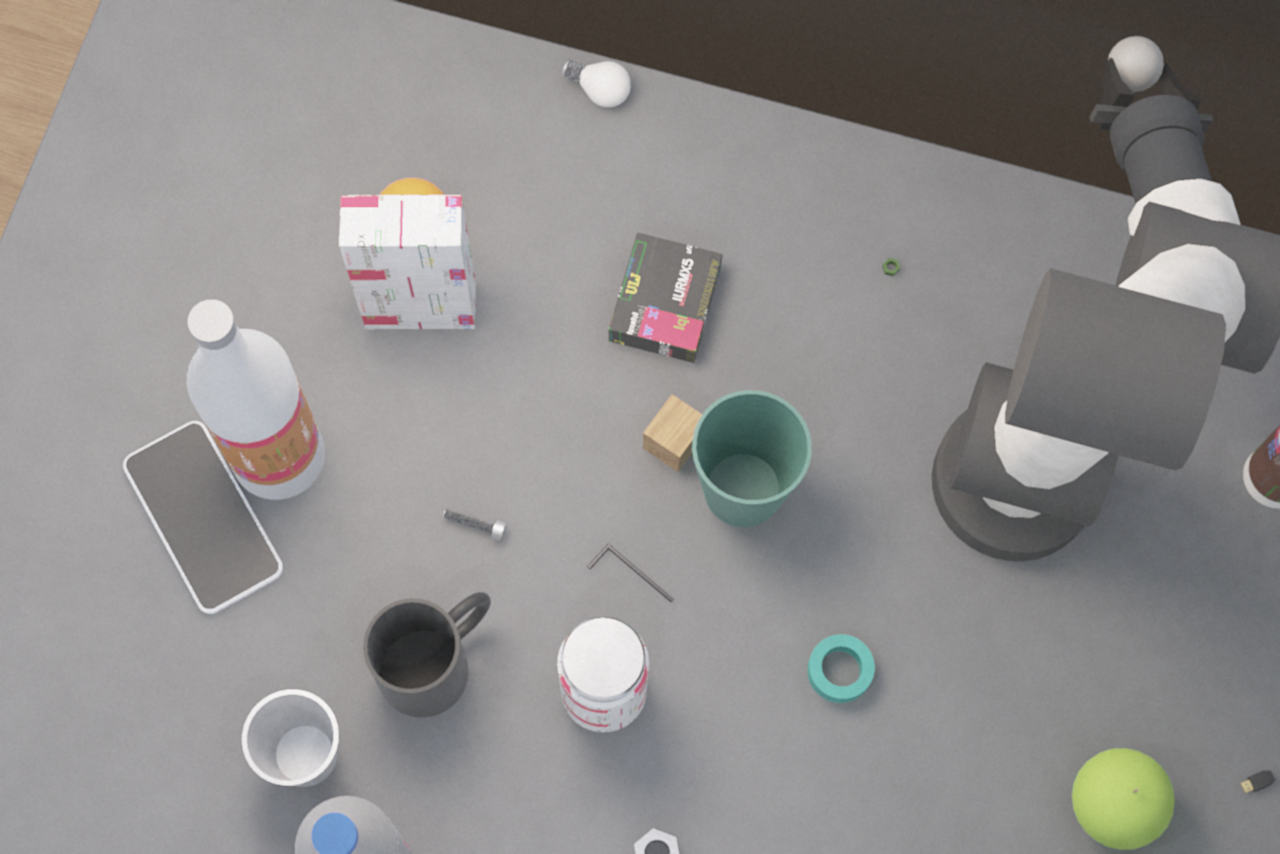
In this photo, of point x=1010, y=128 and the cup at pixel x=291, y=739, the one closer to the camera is the cup at pixel x=291, y=739.
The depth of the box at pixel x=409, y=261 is 5 ft.
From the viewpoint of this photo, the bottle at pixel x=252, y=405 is 5 ft away.
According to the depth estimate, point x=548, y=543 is 6 ft from the camera.
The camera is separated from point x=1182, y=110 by 5 ft.
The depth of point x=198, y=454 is 6 ft.
